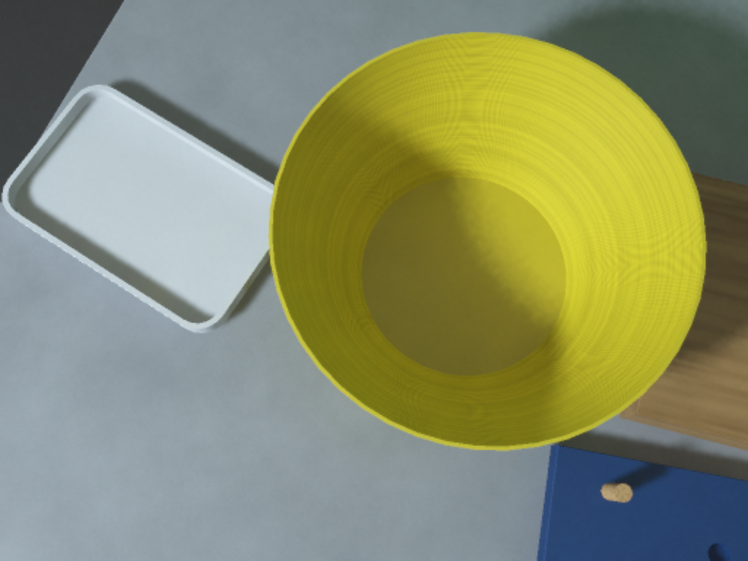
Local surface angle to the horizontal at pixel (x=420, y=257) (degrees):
0 deg
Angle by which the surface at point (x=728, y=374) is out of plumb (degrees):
90 deg
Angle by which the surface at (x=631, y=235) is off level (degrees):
65 deg
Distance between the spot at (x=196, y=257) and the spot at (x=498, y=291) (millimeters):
175 mm
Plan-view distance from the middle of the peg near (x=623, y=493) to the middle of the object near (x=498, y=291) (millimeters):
140 mm
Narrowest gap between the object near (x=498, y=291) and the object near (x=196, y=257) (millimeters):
38 mm
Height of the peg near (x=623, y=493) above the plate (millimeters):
21 mm
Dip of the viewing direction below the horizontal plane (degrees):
76 deg
